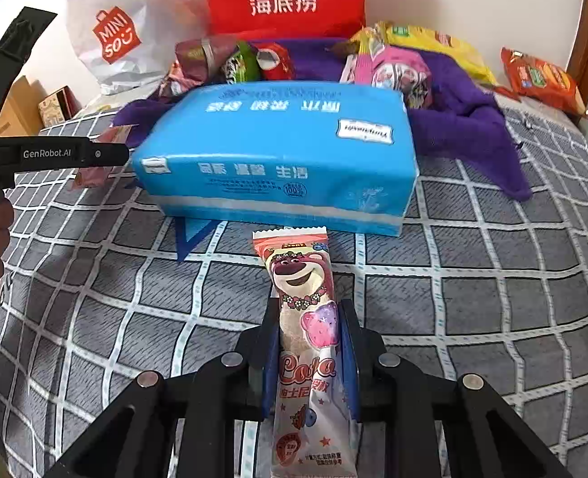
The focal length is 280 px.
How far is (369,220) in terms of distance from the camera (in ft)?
0.466

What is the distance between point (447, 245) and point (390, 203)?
0.053 m

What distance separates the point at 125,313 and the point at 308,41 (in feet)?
1.205

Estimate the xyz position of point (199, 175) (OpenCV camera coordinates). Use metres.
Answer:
(-0.050, -0.033, 0.137)

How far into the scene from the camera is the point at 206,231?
168 millimetres

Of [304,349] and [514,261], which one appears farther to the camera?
[514,261]

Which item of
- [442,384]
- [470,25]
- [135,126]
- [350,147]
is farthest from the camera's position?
[470,25]

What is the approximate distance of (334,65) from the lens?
11.76 inches

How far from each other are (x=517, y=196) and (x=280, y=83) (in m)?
0.192

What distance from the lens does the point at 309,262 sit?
120mm

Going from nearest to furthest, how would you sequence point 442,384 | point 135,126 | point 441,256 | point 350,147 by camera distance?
1. point 442,384
2. point 350,147
3. point 441,256
4. point 135,126

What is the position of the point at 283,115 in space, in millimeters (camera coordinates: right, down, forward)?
(-6, -64, 134)

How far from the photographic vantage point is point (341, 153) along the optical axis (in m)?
0.117

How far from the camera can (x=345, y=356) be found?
0.089 m

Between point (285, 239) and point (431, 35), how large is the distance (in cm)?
41.2

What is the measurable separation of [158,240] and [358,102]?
14.9cm

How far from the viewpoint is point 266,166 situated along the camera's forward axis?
0.408ft

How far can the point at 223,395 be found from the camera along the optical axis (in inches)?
2.54

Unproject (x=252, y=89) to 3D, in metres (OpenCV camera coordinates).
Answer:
(-0.027, -0.093, 0.156)

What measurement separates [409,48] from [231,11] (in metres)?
0.257

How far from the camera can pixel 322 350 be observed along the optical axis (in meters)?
0.096

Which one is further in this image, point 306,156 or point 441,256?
point 441,256
